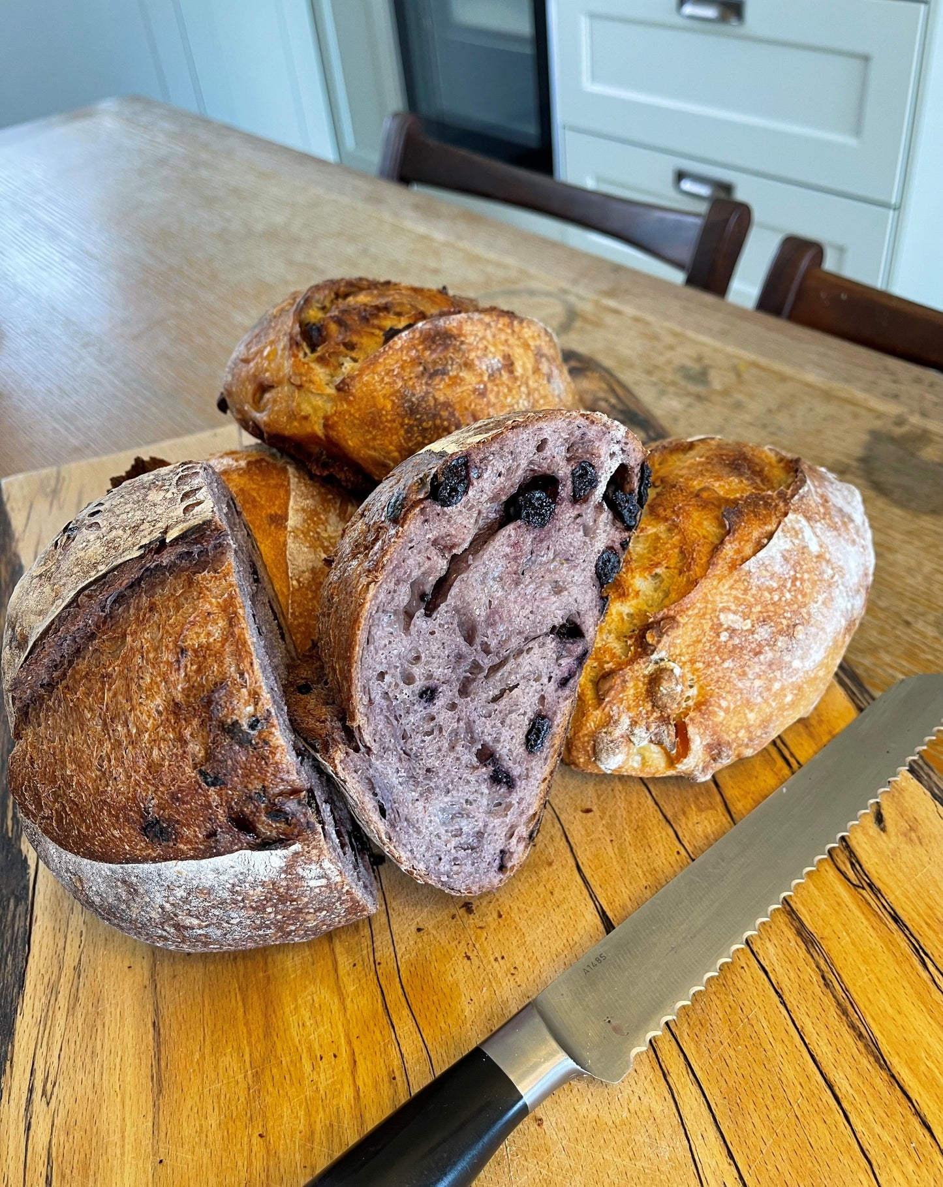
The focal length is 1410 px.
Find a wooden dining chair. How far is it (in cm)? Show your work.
Pixel: (573, 204)
Edges: (385, 144), (738, 254)
Apparent size = sqrt((738 - 385)**2 + (254 - 144)**2) = 370 px
Physical size ~ 43.6 cm
Distance from the camera = focal length * physical size / apparent size = 1410 * 43.6 / 370 = 166.2 cm
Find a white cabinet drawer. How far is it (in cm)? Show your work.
Pixel: (763, 194)
Edges: (563, 172), (886, 248)
Apparent size = sqrt((886 - 563)**2 + (248 - 172)**2) = 332 px
Physical size ~ 49.5 cm
Distance from the camera = focal length * physical size / apparent size = 1410 * 49.5 / 332 = 210.2 cm
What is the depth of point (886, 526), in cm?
126.0
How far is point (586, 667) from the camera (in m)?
1.034
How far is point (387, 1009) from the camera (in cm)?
98.0
